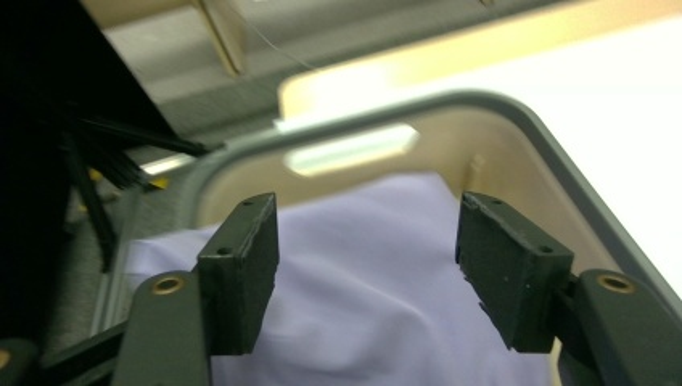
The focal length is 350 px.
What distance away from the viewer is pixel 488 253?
0.09 metres

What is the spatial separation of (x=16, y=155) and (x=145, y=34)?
1.48m

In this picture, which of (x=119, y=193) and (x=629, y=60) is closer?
(x=629, y=60)

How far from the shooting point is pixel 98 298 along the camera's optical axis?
1049 mm

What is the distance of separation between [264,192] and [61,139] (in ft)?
3.72

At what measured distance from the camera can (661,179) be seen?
0.24m

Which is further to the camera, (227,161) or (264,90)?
(264,90)

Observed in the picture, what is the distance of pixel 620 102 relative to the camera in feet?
0.94

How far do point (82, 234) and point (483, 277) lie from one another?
1469 mm

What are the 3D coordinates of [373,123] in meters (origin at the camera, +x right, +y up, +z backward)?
(0.020, 0.042, -0.206)

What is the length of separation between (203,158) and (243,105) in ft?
1.05

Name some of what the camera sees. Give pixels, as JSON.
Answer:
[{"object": "cloth", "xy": [362, 320]}]

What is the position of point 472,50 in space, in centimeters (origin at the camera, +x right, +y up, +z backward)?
(14.9, 16.2, -39.2)

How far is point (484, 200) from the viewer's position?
0.10 meters

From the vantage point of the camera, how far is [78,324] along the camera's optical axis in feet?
3.32

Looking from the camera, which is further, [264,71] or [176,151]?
[264,71]

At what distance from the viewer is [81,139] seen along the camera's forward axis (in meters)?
1.08

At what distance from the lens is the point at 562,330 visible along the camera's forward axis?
0.228 ft
